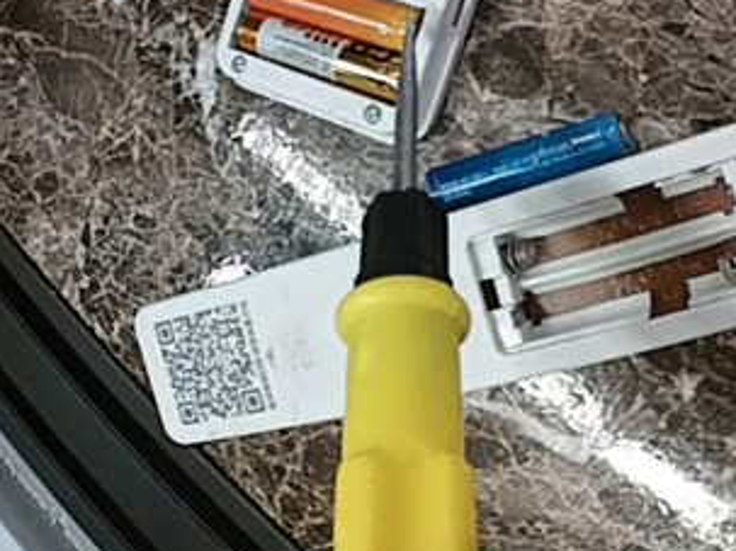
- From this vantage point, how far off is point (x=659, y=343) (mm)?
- 145 mm
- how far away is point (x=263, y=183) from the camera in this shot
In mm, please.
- 200 mm
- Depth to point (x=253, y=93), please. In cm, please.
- 19.8 cm
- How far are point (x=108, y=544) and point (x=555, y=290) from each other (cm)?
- 16.3 cm
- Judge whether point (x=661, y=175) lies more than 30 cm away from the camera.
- no
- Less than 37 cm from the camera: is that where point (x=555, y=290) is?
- yes
